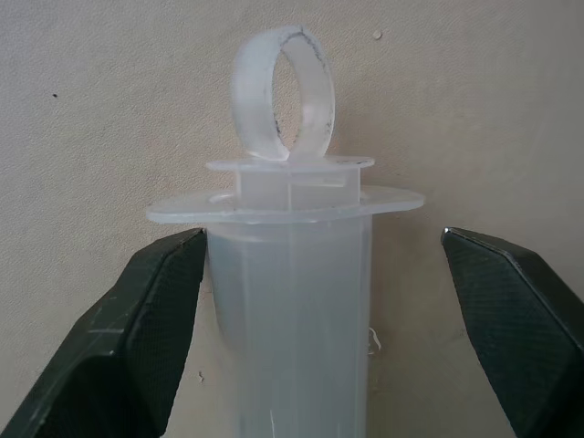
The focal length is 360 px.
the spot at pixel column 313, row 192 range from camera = 7.9 centimetres.
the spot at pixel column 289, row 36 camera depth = 7.8 centimetres.
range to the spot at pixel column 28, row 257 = 11.4 centimetres.
